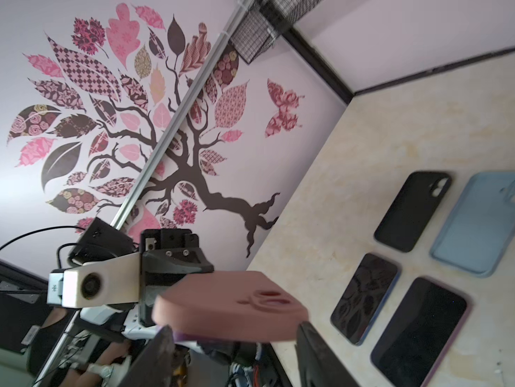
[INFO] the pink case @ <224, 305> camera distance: 0.11 meters
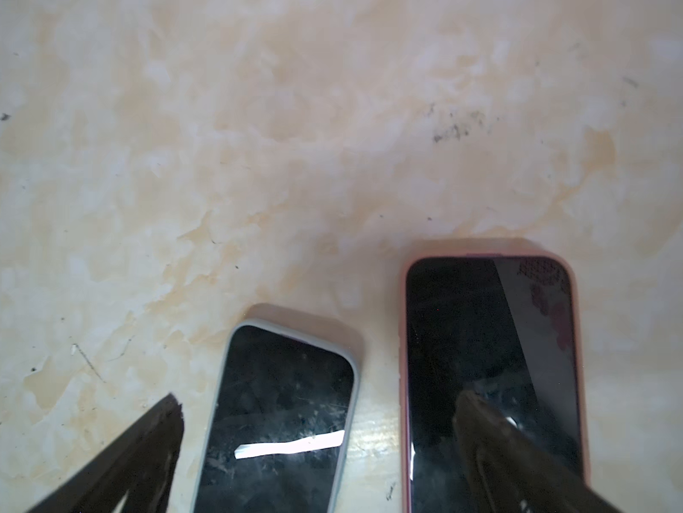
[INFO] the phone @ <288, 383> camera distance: 0.15 meters
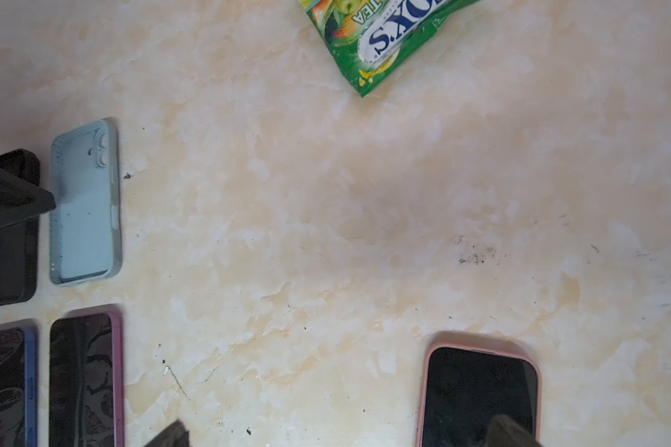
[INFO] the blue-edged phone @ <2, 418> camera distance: 0.28 meters
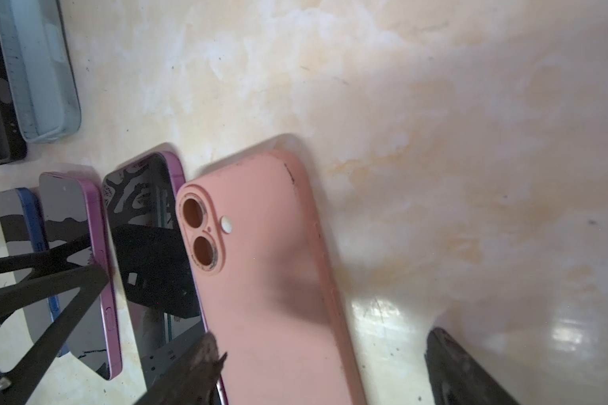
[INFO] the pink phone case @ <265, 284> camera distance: 0.12 meters
